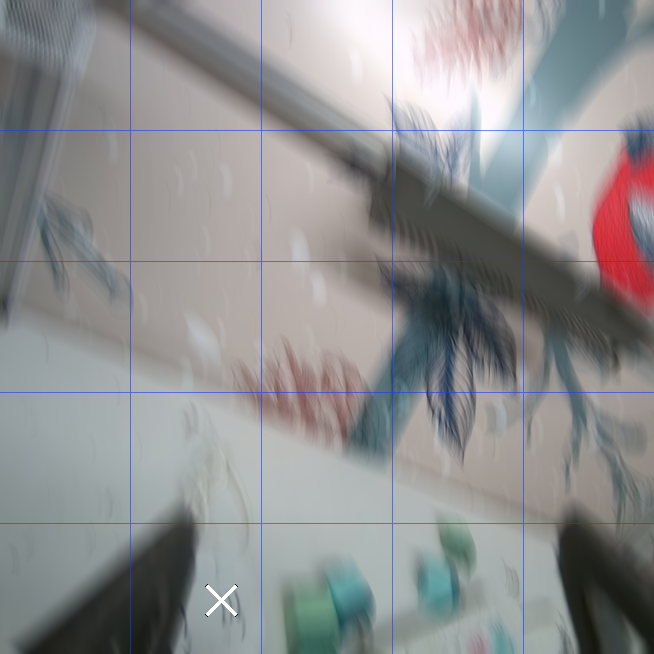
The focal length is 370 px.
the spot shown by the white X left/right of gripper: Left.
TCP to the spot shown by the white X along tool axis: 114 mm.
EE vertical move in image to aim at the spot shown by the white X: Down.
